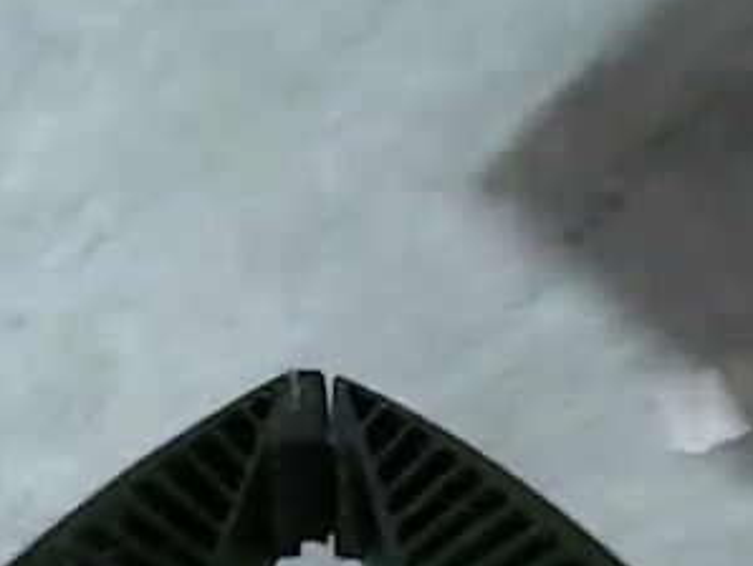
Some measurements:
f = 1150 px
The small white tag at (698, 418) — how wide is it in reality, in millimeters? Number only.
15
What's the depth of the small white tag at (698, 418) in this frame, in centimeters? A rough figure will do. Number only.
24
